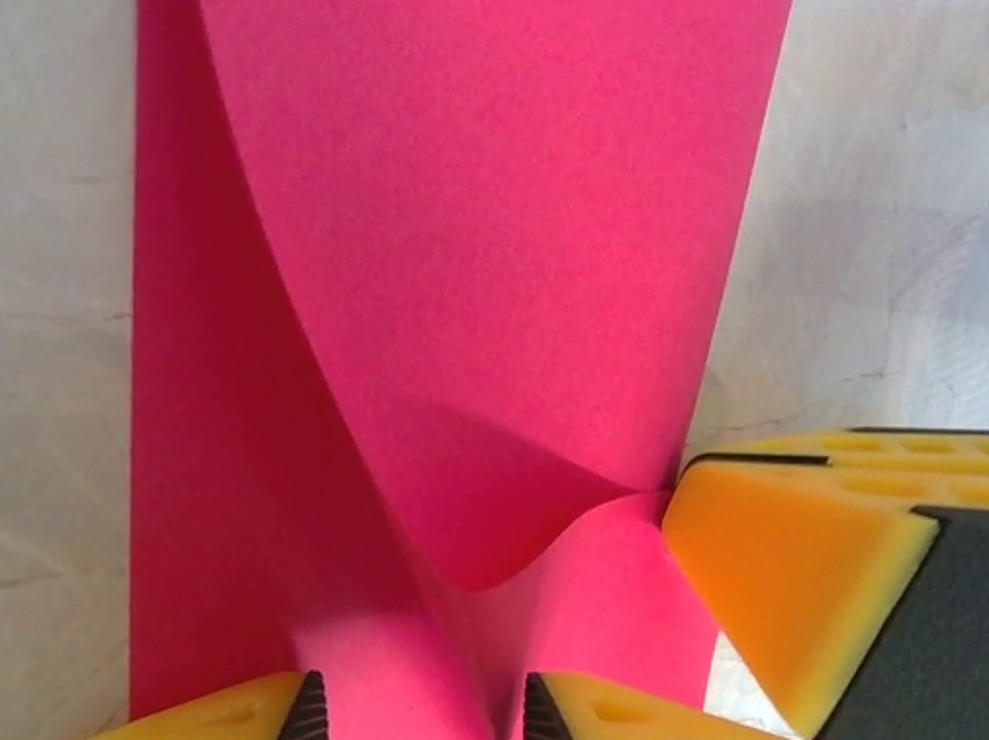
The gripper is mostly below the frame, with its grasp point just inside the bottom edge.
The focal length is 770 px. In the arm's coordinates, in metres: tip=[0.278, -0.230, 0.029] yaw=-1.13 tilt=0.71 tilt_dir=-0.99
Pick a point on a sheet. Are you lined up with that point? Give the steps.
Sheet: pixel (469, 241)
Where the gripper would land if it went straight down: (378, 673)
Offset right in the picture ≈ 0.014 m
Offset up in the picture ≈ 0.053 m
Picture right, in the arm's axes = (cos(yaw), sin(yaw)) = (cos(-1.13), sin(-1.13)) = (0.427, -0.904)
Picture up, in the arm's axes = (-sin(yaw), cos(yaw)) = (0.904, 0.427)
Move = offset right × picture right + offset up × picture up = 0.014 × (0.427, -0.904) + 0.053 × (0.904, 0.427) = (0.054, 0.010) m
Goal = tip + move = (0.278, -0.230) + (0.054, 0.010) = (0.332, -0.220) m
Distance to move = √(0.054² + 0.010²) = 0.055 m
Lined up (within 0.02 m)? 0.055 ≥ 0.02, so no
